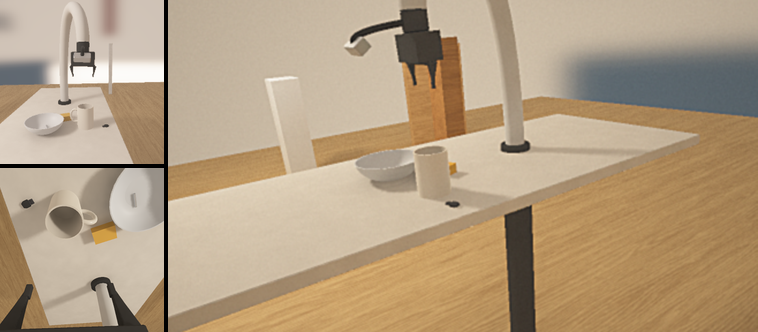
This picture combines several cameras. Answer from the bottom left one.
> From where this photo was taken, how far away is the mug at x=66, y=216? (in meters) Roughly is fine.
0.33 meters
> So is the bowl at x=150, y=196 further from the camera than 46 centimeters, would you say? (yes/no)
No
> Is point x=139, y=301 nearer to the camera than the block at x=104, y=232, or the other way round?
The block at x=104, y=232
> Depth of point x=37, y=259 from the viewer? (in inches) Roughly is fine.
17 inches
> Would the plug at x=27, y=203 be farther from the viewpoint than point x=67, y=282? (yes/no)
No
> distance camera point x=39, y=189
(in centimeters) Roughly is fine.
28 centimeters
